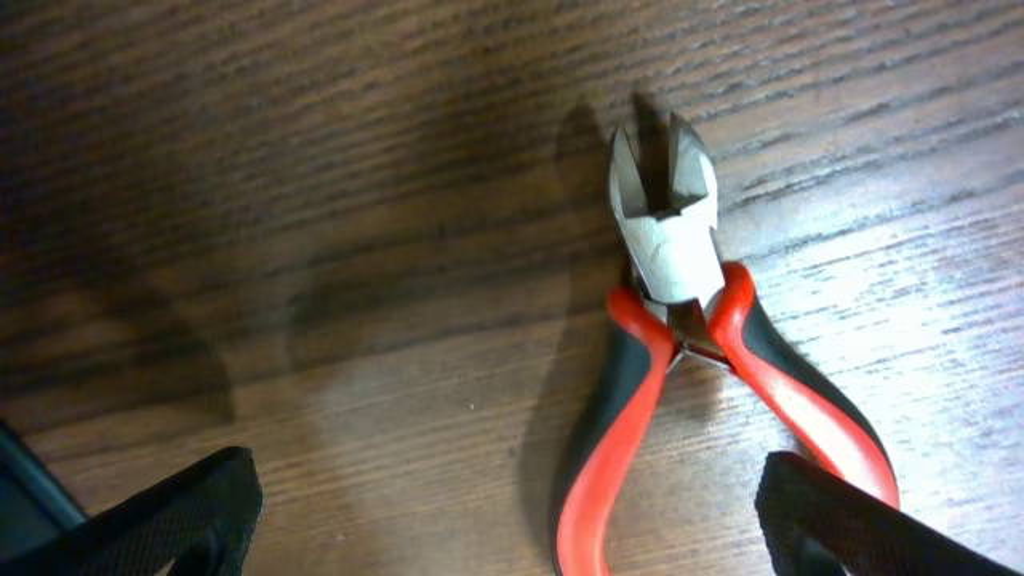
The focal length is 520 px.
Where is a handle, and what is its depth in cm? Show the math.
Position in the image: (797, 392)
Edges: (776, 413), (823, 376)
Size in pixels = sqrt((823 - 776)^2 + (413 - 376)^2) = 60 px
Actual size ≈ 1.1 cm
Distance from the camera = focal length * actual size / size in pixels = 520 * 1.1 / 60 = 9.5 cm
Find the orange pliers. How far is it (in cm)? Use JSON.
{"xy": [680, 272], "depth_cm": 8.4}
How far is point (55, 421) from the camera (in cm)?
11.1
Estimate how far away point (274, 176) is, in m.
0.089
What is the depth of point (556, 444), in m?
0.112
